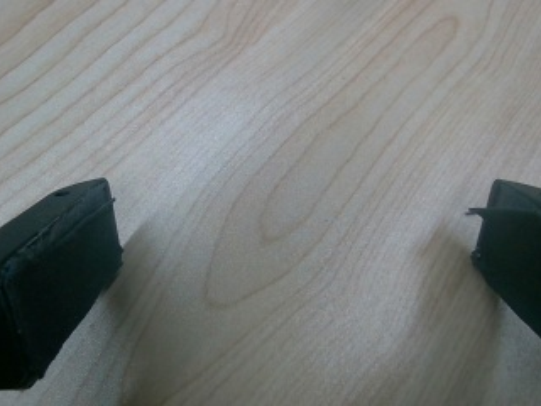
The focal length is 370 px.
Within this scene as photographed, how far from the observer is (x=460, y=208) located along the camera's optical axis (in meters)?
0.10

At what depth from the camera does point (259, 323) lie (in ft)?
0.29

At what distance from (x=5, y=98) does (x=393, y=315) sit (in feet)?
0.43

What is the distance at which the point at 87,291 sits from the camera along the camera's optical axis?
0.239ft

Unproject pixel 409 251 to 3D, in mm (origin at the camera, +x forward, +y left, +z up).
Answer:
(97, -37, -13)

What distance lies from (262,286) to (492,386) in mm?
59

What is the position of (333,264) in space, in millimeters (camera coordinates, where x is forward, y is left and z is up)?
(95, -16, -16)

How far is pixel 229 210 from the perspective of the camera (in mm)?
101

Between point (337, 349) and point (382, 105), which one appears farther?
point (382, 105)

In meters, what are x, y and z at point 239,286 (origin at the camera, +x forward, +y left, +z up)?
(0.093, 0.008, -0.021)

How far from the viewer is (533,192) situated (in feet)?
0.24

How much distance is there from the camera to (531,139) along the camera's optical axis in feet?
0.36

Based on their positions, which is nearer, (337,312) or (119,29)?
(337,312)

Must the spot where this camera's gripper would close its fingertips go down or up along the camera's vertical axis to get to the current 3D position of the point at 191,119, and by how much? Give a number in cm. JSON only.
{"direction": "up", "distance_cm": 2.7}

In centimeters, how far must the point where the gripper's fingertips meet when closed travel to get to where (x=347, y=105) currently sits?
3.5

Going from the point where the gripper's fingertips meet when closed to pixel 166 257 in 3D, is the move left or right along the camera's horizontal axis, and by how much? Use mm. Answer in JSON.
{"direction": "left", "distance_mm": 37}

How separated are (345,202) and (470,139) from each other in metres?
0.04

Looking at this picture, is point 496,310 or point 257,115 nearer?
point 496,310

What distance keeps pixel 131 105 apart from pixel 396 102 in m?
0.08

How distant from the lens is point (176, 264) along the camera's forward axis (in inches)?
3.75

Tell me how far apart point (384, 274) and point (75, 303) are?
0.07 meters

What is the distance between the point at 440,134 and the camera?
0.360 ft

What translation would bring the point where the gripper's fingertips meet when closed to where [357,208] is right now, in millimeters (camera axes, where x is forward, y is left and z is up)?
(-11, -14, 0)

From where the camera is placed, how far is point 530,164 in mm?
106

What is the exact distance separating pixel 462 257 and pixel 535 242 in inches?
1.10
